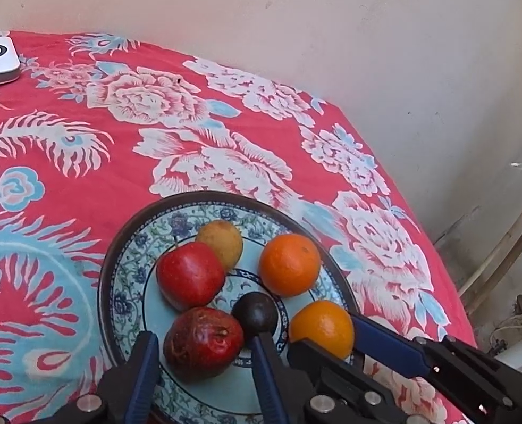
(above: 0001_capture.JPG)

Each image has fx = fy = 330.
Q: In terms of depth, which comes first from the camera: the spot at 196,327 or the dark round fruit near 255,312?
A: the spot at 196,327
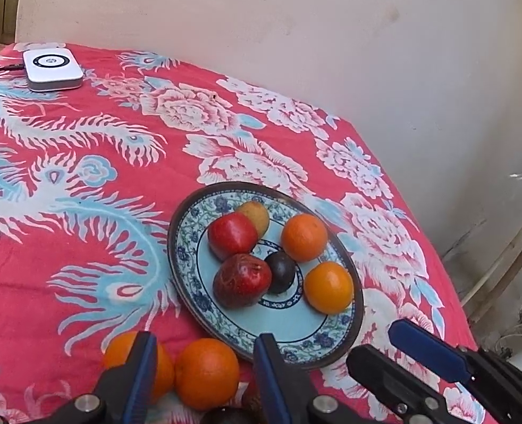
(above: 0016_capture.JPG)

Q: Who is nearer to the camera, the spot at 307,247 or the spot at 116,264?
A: the spot at 116,264
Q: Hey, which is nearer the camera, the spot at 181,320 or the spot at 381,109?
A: the spot at 181,320
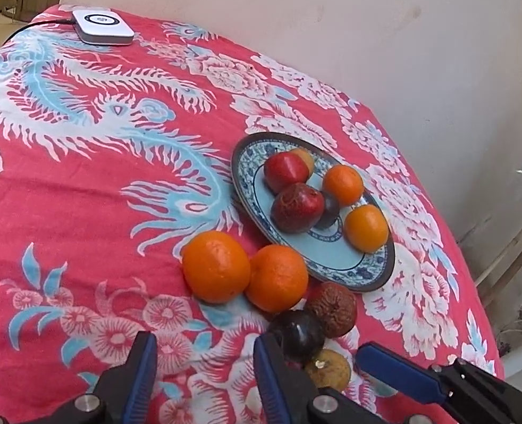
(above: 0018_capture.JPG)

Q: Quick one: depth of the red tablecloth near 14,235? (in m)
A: 0.122 meters
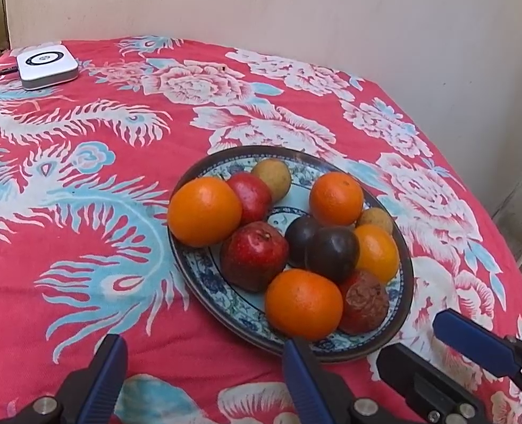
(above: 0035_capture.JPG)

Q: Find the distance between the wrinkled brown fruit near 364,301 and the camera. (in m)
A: 0.140 meters
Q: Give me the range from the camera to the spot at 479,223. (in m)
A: 0.297 meters
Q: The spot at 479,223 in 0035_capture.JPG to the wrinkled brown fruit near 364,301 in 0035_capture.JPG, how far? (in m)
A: 0.251 meters
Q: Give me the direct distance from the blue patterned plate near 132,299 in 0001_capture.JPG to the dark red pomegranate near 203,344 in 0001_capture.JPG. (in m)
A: 0.045 meters
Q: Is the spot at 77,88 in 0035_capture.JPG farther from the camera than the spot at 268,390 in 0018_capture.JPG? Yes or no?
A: yes
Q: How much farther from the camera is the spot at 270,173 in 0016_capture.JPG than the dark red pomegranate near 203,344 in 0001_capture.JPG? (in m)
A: 0.208 meters
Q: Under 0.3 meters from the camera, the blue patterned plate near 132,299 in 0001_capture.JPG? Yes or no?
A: yes
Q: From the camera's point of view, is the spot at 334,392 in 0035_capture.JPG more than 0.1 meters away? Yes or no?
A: no
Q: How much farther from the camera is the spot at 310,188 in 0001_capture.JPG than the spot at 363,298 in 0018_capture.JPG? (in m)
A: 0.073 meters
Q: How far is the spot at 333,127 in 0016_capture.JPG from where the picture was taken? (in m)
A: 0.521 meters
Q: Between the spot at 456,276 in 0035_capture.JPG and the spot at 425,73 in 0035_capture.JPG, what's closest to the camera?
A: the spot at 456,276 in 0035_capture.JPG
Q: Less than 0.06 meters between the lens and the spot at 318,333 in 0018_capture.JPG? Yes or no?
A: no
